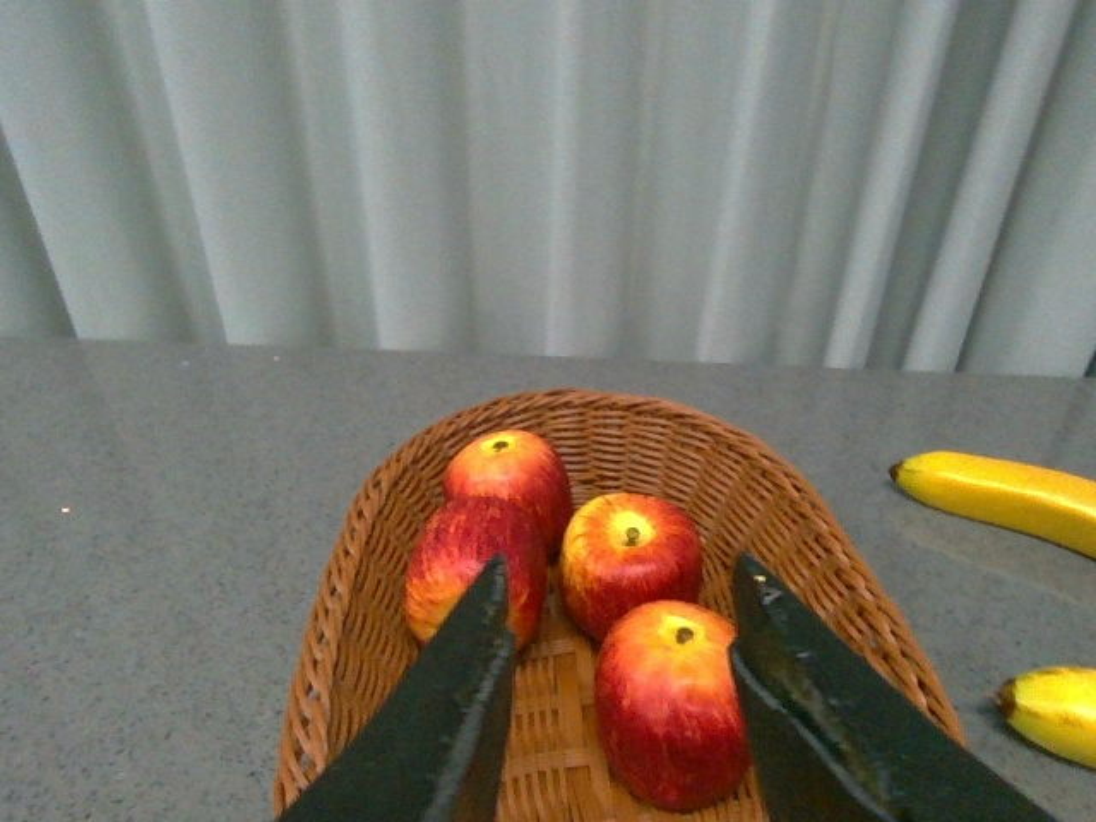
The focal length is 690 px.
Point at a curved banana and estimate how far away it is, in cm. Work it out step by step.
Pixel: (1048, 504)
Edge pixels: (990, 523), (1009, 461)
Size in pixels = √((1009 − 990)² + (523 − 461)²) = 65 px
True size ≈ 4.2 cm
Distance from the camera = focal length × true size ÷ size in pixels = 690 × 4.2 ÷ 65 = 44.6 cm
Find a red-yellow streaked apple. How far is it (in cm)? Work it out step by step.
Pixel: (473, 530)
Edge pixels: (407, 566), (547, 575)
Size in pixels = √((547 − 407)² + (575 − 566)²) = 140 px
True size ≈ 6.4 cm
Distance from the camera = focal length × true size ÷ size in pixels = 690 × 6.4 ÷ 140 = 31.5 cm
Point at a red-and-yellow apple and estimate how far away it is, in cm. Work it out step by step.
Pixel: (629, 552)
Edge pixels: (561, 583), (694, 528)
Size in pixels = √((694 − 561)² + (583 − 528)²) = 144 px
True size ≈ 6.7 cm
Distance from the camera = focal length × true size ÷ size in pixels = 690 × 6.7 ÷ 144 = 32.1 cm
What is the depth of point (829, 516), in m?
0.339
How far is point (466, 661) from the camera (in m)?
0.075
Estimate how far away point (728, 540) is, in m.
0.387
